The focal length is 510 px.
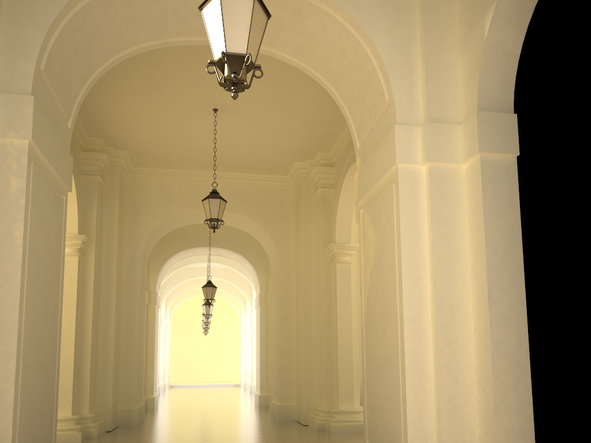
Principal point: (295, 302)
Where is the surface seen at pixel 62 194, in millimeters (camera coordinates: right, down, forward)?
(-2698, -1245, 5855)

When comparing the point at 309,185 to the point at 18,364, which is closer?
the point at 18,364

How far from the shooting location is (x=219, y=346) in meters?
39.4

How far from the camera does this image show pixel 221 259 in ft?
76.2

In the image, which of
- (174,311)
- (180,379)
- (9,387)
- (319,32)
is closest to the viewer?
(9,387)

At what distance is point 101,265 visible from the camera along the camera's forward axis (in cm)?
1176

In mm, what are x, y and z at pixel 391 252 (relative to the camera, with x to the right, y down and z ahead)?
(1036, -533, 5480)

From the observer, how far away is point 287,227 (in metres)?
13.9

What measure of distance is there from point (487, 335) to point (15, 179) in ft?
15.2

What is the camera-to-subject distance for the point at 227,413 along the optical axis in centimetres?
1537

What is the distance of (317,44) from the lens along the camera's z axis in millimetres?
6152

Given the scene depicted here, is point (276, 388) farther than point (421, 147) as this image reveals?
Yes

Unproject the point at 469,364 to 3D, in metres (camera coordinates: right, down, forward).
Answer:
(1.75, 0.63, 5.08)

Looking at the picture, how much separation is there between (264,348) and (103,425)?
7301 mm

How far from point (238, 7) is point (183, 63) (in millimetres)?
5872

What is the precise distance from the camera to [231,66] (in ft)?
11.4

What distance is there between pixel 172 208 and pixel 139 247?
1338mm

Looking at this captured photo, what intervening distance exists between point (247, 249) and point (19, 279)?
45.2 ft

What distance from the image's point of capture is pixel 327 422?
37.7ft

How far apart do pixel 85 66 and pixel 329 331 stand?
25.2 feet

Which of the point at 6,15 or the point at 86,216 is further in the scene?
the point at 86,216

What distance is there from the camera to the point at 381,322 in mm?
5737

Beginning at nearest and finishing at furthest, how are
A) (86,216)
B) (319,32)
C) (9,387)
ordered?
(9,387), (319,32), (86,216)
